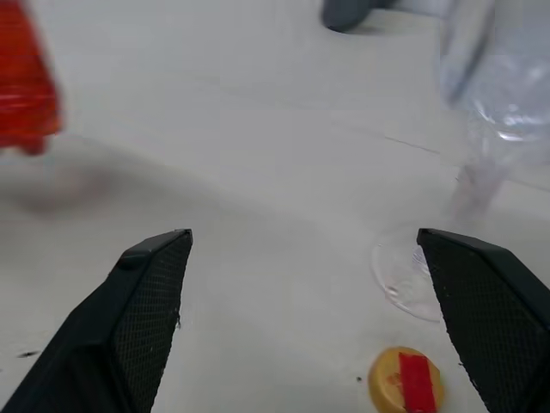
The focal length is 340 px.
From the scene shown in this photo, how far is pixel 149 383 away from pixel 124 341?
16mm

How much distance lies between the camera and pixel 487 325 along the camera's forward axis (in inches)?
2.82

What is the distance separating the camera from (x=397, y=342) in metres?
0.179

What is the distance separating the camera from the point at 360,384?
0.164 metres

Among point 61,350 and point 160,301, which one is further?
point 160,301

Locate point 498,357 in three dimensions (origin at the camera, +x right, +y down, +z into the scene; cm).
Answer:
(4.6, 3.1, 6.8)

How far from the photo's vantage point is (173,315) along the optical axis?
87mm

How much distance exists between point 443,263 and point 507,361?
28mm

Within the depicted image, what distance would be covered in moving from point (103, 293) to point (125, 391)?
0.060ft

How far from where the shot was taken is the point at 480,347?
74 mm

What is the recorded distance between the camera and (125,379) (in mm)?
61

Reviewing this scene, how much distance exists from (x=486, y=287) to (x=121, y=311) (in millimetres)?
74

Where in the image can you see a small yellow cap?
[407,379]

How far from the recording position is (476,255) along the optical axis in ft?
0.246

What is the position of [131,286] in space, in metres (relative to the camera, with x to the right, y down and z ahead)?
(-0.027, 0.016, 0.066)

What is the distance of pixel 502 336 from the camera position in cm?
6.7
